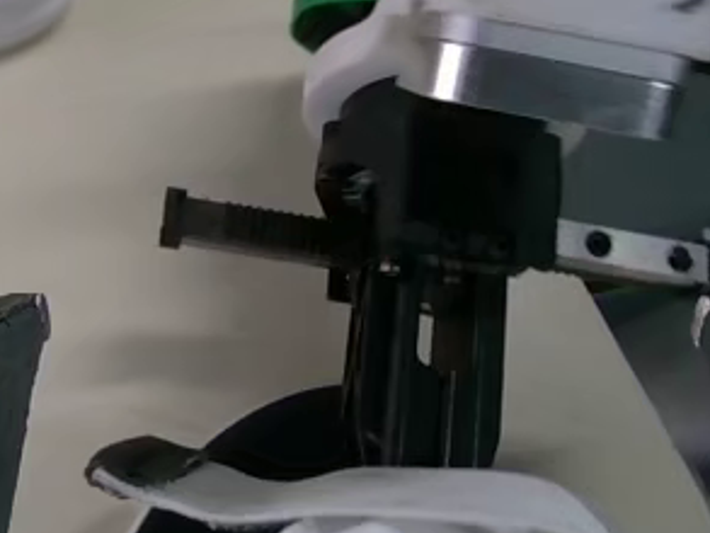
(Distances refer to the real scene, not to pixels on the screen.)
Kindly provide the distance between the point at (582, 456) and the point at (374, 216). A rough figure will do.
I get 9cm.
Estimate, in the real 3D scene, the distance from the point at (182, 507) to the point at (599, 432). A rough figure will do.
They're about 12cm apart.
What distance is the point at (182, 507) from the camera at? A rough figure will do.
Somewhere near 17cm.
